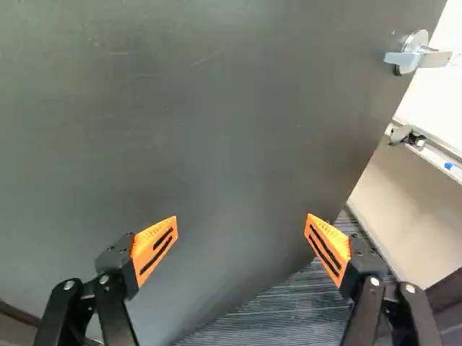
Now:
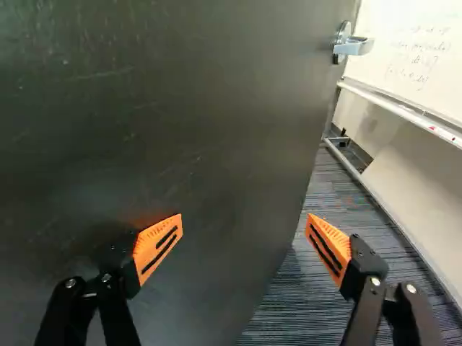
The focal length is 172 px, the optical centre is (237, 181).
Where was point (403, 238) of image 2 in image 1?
[349, 210]
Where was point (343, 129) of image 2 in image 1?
hidden
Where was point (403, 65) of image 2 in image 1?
hidden
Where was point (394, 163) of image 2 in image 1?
hidden
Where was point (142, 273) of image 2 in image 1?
on the gripper
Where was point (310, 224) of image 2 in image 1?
on the gripper
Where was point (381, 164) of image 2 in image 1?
hidden
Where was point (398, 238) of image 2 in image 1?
[345, 209]
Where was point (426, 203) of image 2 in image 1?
[364, 179]
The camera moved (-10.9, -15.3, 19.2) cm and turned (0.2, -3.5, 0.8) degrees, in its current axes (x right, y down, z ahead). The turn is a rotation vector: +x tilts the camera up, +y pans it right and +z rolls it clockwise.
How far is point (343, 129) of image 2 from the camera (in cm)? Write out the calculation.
Same point in image 1: hidden, so can't triangulate
Depth by eye ≈ 206.3 cm
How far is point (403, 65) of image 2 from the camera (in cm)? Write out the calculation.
Same point in image 1: hidden, so can't triangulate
Depth by eye ≈ 93.2 cm
